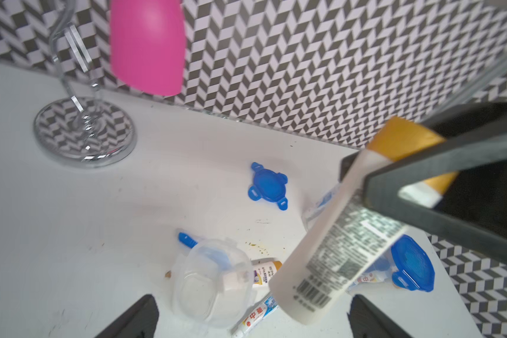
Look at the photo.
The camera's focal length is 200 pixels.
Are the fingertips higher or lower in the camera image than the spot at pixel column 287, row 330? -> higher
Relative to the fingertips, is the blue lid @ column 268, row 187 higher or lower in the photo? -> higher
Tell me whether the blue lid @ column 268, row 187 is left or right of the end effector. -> right
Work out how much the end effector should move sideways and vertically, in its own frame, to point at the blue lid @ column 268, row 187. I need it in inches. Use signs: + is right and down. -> [2.4, 4.9]
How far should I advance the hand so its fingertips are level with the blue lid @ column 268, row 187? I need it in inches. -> 14.2
